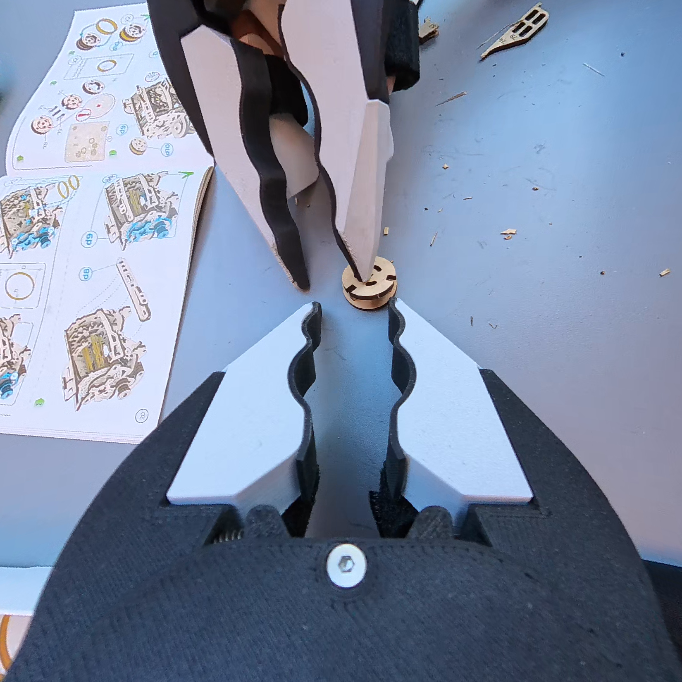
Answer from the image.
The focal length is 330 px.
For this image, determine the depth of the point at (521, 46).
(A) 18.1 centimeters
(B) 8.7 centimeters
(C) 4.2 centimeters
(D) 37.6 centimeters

A

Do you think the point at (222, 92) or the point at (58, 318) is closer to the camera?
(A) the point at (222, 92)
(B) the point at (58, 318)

A

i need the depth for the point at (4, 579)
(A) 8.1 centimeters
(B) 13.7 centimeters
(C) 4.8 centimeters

B

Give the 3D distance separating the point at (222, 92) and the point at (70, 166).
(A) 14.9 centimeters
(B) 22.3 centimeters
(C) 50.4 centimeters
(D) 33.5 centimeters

A

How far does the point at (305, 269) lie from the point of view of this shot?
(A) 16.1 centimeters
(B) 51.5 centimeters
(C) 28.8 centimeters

A

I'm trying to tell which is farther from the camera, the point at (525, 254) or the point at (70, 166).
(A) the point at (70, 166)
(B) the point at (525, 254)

A

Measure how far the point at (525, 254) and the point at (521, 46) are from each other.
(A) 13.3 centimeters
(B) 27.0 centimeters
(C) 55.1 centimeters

A

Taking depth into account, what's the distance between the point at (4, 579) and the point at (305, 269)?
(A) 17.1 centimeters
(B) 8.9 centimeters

A

